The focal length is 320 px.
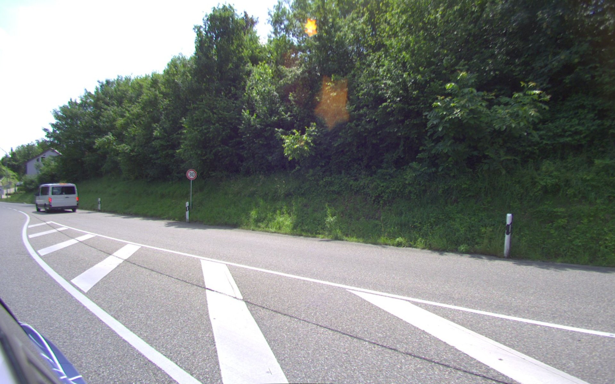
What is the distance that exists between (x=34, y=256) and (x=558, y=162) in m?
14.8

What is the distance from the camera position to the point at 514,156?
31.3 feet

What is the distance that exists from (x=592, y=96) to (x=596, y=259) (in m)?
5.08

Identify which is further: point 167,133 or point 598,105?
point 167,133

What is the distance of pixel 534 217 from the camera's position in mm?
8639

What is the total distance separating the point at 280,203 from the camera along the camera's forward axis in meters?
15.0

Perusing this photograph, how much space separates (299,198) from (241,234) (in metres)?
3.08

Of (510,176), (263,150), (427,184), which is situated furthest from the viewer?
(263,150)

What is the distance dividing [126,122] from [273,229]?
22.9 metres

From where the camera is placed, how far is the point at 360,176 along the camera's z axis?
12740mm

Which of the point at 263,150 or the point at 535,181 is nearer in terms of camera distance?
the point at 535,181

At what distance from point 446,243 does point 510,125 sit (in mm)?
4228

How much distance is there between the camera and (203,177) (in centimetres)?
2264

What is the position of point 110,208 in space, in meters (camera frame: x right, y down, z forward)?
(-16.39, 1.43, 27.30)

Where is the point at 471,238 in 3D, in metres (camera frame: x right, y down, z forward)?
(4.72, 1.30, 8.93)

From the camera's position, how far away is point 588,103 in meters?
9.22

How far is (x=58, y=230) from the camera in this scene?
587 inches

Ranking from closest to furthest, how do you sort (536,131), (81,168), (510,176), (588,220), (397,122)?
(588,220), (536,131), (510,176), (397,122), (81,168)

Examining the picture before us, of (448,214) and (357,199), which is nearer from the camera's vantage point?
(448,214)

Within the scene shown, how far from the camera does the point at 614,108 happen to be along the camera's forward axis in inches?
438

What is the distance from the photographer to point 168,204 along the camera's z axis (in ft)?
71.0

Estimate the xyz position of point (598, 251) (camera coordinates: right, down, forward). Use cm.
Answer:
(680, 135, 735)

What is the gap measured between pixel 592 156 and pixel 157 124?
26.7 metres
